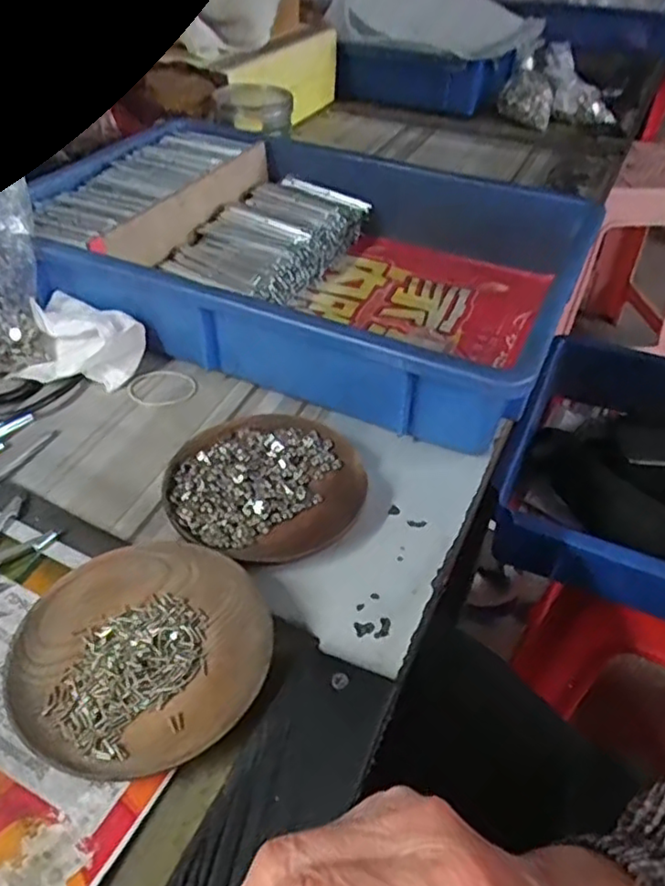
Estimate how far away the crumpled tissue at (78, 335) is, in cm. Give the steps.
Endpoints: (32, 312), (146, 344)
Real span ≈ 8.6 cm
Span in the image = √((146 − 32)² + (344 − 312)²) = 118 px
Focal length ≈ 660 px
Depth = focal length × real span / span in the image = 660 × 8.6 / 118 = 48.1 cm
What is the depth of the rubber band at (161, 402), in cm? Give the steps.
Endpoints: (126, 392), (197, 382)
Real span ≈ 5.2 cm
Span in the image = √((197 − 126)² + (392 − 382)²) = 72 px
Depth = focal length × real span / span in the image = 660 × 5.2 / 72 = 47.7 cm
